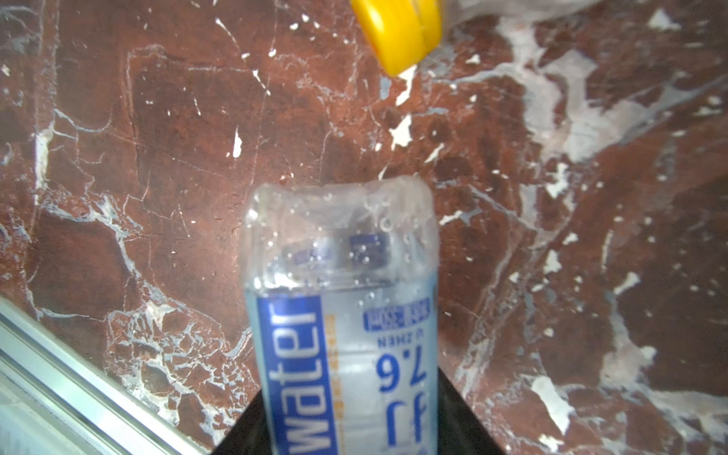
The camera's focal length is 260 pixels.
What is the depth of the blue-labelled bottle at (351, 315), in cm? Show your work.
Actual span ≈ 4.6 cm
Opposite edges: (249, 315), (436, 315)
Span in pixels = 436 - 249 = 187 px
Distance = focal length * actual span / span in pixels = 260 * 4.6 / 187 = 6.4 cm
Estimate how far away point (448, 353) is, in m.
0.12
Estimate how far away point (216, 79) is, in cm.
13.0
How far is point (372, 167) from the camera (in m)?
0.12
